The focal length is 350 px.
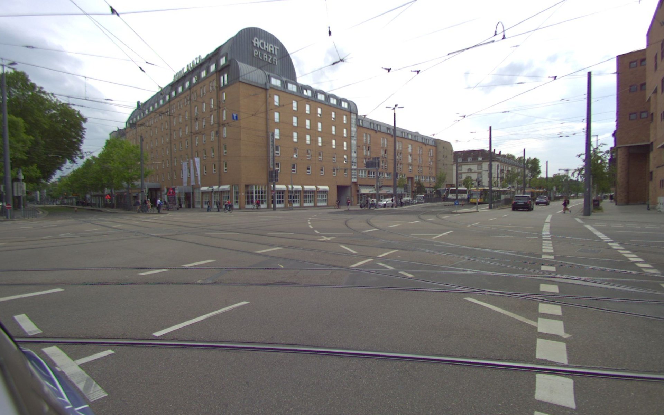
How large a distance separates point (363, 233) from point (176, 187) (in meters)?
66.3

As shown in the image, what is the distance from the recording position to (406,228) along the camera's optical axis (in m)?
19.5

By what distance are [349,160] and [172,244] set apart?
2484 inches

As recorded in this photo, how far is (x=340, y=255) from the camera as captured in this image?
10021mm

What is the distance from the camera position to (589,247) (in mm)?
10908

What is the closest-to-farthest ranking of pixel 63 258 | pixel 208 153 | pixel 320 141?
pixel 63 258
pixel 208 153
pixel 320 141

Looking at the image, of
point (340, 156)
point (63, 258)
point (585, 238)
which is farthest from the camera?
point (340, 156)

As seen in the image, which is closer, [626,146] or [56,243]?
[56,243]

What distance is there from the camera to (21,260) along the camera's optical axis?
10.1 meters

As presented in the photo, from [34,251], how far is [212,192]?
48.5 metres

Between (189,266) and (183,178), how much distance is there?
6698 cm

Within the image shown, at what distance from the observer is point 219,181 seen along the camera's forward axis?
58301 mm

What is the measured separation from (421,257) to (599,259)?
13.9 feet

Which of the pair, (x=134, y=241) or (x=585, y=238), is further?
(x=134, y=241)

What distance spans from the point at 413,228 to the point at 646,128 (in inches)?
1949

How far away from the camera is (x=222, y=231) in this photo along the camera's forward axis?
1919cm

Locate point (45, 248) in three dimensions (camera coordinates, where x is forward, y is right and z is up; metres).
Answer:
(12.83, -10.48, -1.54)

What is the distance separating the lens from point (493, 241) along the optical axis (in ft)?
42.0

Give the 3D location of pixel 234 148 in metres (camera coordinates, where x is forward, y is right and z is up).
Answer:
(54.48, -14.62, 8.80)

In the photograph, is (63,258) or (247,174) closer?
(63,258)

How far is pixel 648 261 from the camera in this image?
822 cm

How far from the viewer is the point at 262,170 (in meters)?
56.5

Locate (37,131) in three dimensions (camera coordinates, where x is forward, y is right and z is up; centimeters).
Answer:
(5224, -4373, 1099)
